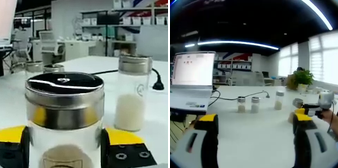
viewer distance to pixel (90, 48): 3.91 m.
pixel (75, 0) observed depth: 5.14 m.
pixel (59, 14) z-depth: 5.40 m.
